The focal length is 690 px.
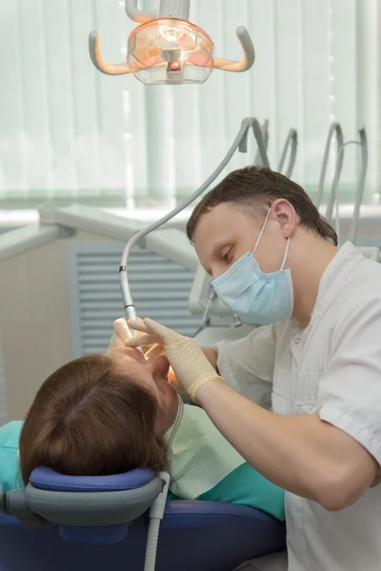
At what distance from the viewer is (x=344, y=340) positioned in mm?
1124

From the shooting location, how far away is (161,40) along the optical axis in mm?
1295

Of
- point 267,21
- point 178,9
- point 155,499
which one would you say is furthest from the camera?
point 267,21

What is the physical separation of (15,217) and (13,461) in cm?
217

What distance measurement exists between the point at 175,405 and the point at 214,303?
1.79ft

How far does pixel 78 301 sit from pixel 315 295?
6.67ft

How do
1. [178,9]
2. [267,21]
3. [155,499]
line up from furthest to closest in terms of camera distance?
[267,21] → [178,9] → [155,499]

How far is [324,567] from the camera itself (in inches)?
48.0

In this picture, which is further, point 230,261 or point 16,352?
point 16,352

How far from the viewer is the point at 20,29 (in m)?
3.18

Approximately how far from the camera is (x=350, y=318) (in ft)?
3.70

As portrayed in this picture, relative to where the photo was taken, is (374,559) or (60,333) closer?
(374,559)

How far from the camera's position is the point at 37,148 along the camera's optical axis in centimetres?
326

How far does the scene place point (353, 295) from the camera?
46.3 inches

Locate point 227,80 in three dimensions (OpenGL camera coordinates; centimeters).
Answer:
(17, 94, -315)

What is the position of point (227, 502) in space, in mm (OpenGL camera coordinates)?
(68, -403, -1273)

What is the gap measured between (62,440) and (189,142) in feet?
7.67

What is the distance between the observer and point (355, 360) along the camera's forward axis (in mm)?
1056

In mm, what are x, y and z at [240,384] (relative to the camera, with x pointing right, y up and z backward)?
(115, -229, -1574)

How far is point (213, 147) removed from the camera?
10.5 ft

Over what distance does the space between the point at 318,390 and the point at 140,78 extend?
714 mm

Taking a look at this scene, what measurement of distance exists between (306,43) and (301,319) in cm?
212
